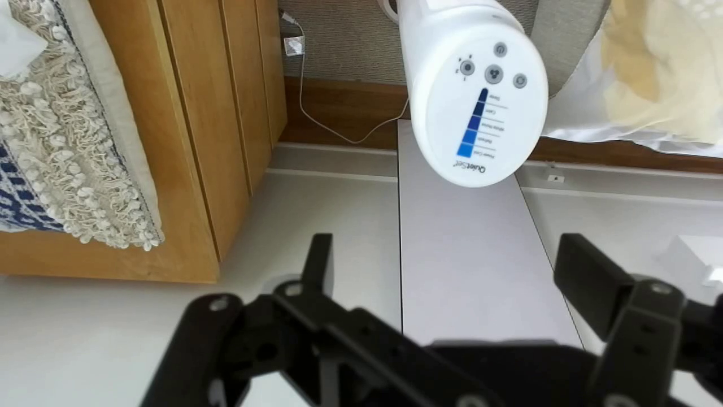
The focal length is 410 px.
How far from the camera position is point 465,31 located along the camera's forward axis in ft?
1.156

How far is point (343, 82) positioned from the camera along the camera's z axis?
131.0 cm

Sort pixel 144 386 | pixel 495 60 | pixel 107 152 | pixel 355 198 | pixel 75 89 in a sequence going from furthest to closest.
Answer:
pixel 355 198, pixel 144 386, pixel 107 152, pixel 75 89, pixel 495 60

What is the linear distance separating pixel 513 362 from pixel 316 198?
43.76 inches

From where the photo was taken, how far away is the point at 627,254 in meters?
1.084

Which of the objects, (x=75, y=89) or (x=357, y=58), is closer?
(x=75, y=89)

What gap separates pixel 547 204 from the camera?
1240mm

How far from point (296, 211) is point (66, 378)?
0.603m

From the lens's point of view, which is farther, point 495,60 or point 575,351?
point 495,60

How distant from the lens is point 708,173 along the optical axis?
1.432 metres

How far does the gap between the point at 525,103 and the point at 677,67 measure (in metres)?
0.436

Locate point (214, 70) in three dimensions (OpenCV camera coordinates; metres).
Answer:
(-0.266, -0.239, 0.737)

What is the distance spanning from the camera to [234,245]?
1010 millimetres

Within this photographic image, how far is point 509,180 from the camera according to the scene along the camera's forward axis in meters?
1.143

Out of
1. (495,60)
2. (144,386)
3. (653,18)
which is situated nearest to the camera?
(495,60)

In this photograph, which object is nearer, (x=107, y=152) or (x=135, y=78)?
(x=107, y=152)

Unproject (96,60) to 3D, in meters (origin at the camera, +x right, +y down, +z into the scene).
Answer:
(-0.310, -0.167, 0.480)

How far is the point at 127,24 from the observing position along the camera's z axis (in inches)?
20.63

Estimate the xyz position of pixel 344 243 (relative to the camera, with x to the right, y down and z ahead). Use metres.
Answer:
(-0.050, 0.097, 1.048)

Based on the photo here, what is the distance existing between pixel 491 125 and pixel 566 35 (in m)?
0.645

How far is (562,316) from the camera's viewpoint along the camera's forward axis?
806mm

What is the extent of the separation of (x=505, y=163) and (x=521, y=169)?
1.095m

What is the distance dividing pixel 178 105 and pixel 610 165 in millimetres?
1391
